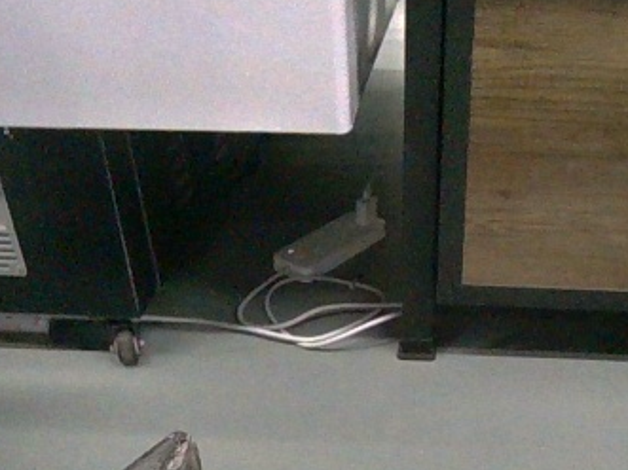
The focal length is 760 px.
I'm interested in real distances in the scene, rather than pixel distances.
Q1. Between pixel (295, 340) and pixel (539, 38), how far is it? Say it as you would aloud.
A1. four hundred eighty-five millimetres

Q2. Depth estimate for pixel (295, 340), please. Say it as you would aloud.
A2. one thousand eight millimetres

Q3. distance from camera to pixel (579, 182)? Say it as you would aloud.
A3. eight hundred forty-eight millimetres

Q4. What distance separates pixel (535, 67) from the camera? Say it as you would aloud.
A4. eight hundred one millimetres

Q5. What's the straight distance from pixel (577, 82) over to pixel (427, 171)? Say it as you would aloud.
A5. one hundred ninety millimetres

